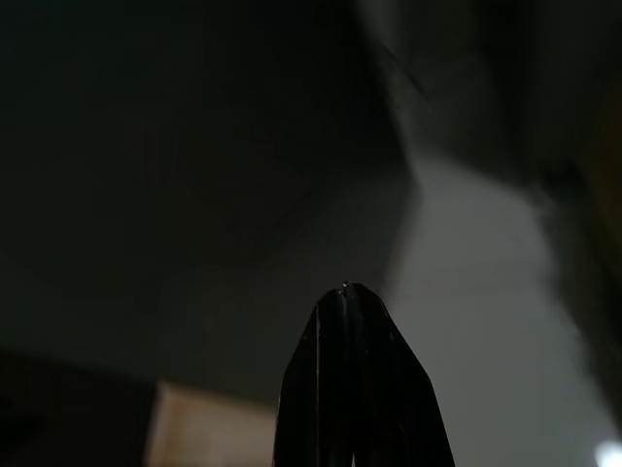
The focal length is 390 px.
The z-distance from the camera to the spot at x=488, y=173 is 1011 millimetres.
From the viewpoint of this photo, the spot at x=457, y=27 is 849 millimetres away.
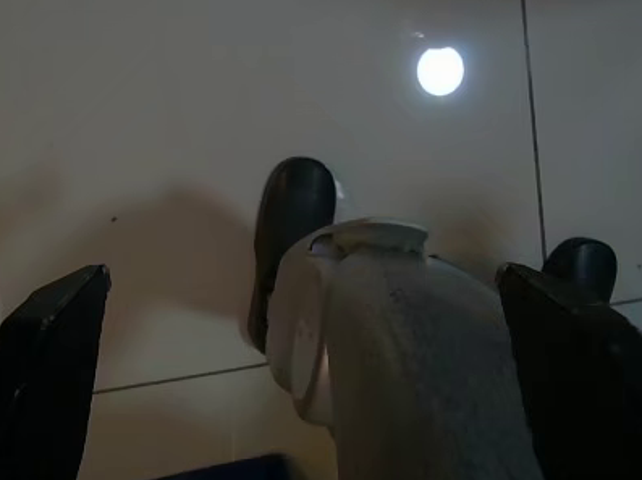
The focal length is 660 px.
The z-distance from the camera to the spot at x=518, y=343 is 107 millimetres.
From the viewpoint of this photo, the spot at x=518, y=236 is 675 millimetres away.
